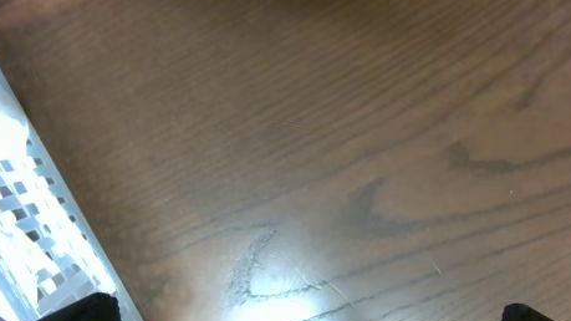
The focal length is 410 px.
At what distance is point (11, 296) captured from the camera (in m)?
0.18

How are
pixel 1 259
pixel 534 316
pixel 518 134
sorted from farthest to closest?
pixel 518 134 > pixel 1 259 > pixel 534 316

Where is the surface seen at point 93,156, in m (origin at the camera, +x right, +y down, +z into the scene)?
(-0.125, -0.002, 0.270)

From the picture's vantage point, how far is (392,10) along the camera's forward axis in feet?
0.82

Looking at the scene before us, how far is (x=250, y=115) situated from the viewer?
10.31 inches

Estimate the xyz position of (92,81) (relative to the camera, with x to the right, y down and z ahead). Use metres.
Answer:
(-0.122, -0.050, 0.265)

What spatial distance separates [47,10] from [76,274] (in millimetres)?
163

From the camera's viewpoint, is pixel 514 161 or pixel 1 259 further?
pixel 514 161

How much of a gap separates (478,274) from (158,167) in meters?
0.23

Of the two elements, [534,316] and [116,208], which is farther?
[116,208]

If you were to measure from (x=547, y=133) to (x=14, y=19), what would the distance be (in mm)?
346

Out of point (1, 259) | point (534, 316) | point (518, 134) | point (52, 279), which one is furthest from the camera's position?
point (518, 134)

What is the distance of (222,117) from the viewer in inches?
10.36

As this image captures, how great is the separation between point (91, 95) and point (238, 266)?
146 mm

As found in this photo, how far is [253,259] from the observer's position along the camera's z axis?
10.71 inches

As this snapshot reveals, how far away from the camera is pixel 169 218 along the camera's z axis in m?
0.27

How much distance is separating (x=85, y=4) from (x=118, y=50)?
34 millimetres

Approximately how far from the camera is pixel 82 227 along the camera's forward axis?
0.877 feet

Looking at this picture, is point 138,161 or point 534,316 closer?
point 534,316

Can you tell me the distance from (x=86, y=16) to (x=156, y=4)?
1.75 inches

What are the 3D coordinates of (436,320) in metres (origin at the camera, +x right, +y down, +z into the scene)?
(0.105, 0.112, 0.270)

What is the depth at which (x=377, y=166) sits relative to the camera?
0.26 meters

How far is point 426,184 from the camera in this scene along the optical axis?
26.1cm
